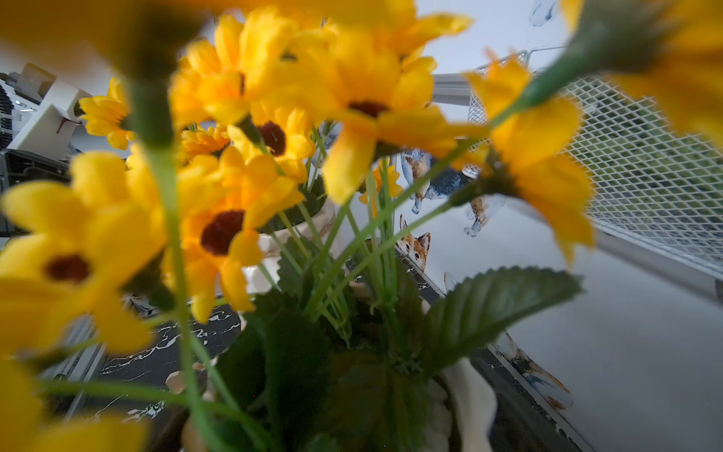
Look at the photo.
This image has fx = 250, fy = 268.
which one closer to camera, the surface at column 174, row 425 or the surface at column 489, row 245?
the surface at column 174, row 425
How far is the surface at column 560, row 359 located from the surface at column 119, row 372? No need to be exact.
0.76 meters
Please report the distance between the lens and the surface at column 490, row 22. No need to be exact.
0.38 meters
